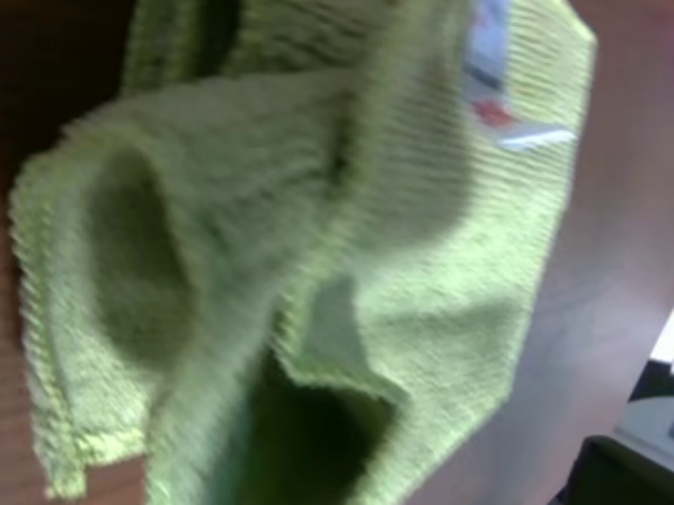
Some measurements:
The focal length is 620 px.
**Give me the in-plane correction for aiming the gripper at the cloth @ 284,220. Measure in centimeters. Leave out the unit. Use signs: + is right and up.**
[+0.3, +4.1]

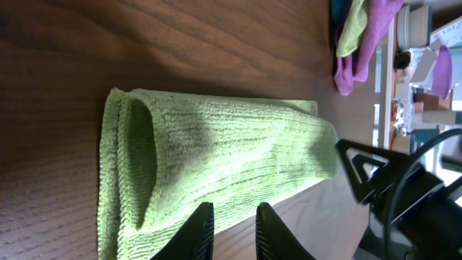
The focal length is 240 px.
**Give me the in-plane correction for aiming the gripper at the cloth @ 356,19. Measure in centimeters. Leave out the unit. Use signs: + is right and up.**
[+18.8, +6.8]

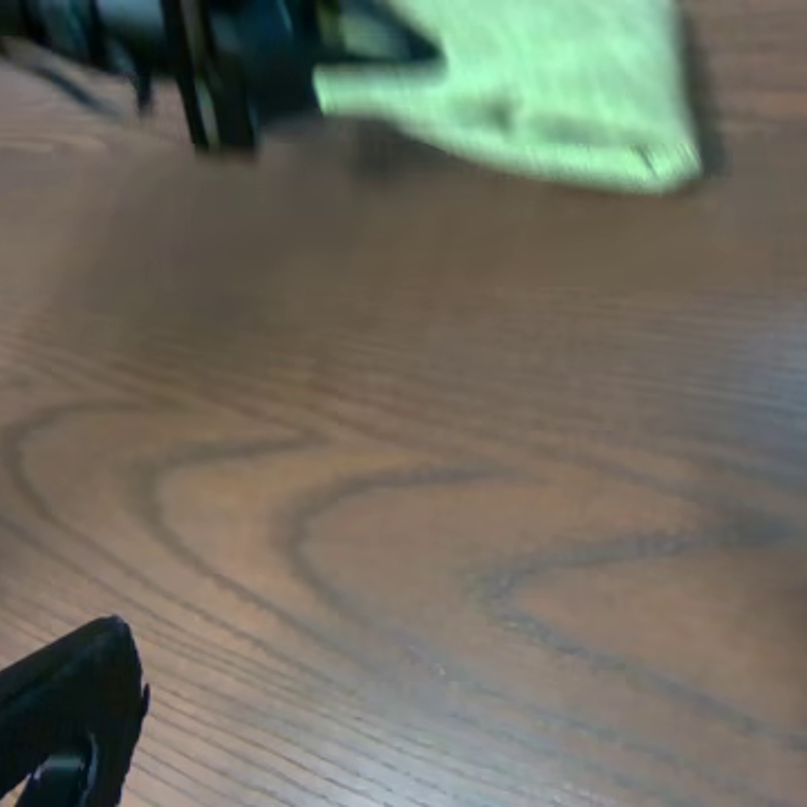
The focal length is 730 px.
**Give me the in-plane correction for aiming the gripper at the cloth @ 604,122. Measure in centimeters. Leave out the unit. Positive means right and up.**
[+5.4, +5.0]

